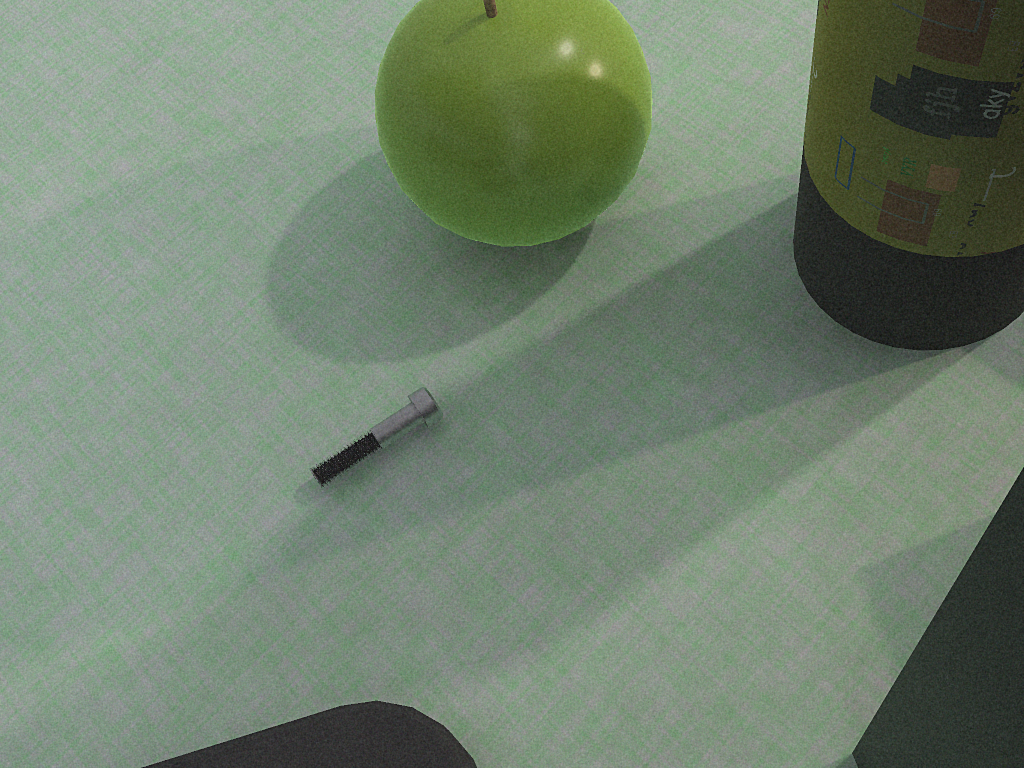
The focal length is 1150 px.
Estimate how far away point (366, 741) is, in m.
0.239
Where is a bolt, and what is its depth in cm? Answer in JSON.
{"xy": [382, 434], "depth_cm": 27.5}
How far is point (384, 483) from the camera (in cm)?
27.7
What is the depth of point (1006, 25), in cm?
18.0
